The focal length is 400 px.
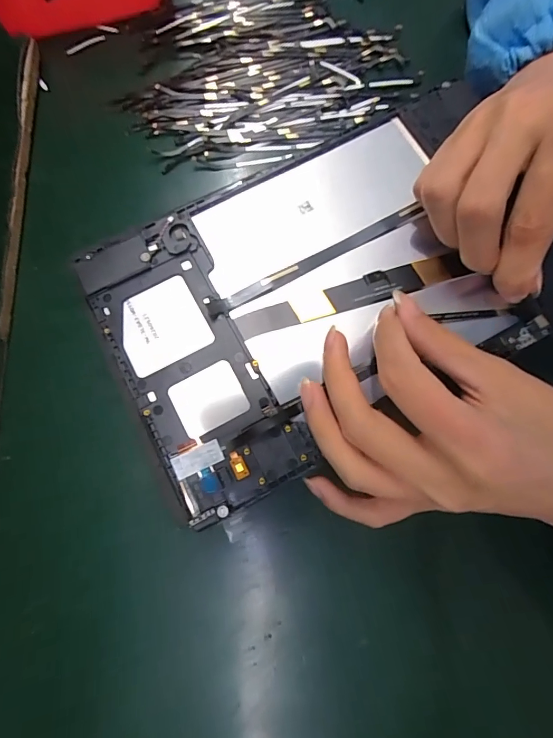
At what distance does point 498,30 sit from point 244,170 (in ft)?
0.525

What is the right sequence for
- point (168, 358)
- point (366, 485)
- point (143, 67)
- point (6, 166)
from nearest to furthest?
point (366, 485), point (168, 358), point (143, 67), point (6, 166)

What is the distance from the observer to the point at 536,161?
166 millimetres

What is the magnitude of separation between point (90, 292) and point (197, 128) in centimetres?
16.5

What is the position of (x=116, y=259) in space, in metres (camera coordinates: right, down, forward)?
(-0.083, -0.057, 0.203)

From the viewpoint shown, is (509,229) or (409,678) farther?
(409,678)

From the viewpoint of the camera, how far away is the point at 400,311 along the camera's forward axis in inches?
7.12

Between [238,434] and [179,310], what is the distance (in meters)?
0.069

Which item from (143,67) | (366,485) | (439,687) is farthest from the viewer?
(439,687)

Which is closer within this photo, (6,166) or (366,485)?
(366,485)

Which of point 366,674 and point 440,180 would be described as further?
point 366,674

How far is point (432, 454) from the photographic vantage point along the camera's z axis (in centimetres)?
15.8

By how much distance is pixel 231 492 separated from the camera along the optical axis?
17.9 centimetres

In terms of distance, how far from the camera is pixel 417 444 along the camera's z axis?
16.1 centimetres

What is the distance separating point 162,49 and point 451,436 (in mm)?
347

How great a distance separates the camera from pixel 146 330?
7.77 inches

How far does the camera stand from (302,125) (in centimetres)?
28.7

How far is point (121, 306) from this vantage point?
0.200 m

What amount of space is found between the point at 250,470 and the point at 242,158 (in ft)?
0.723

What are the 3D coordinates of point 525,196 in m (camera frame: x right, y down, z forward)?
(0.102, -0.072, 0.170)

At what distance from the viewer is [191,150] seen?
0.283 metres

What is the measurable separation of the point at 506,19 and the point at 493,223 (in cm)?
13.1

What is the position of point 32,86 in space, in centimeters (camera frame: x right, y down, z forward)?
(-18.2, -21.0, 28.8)
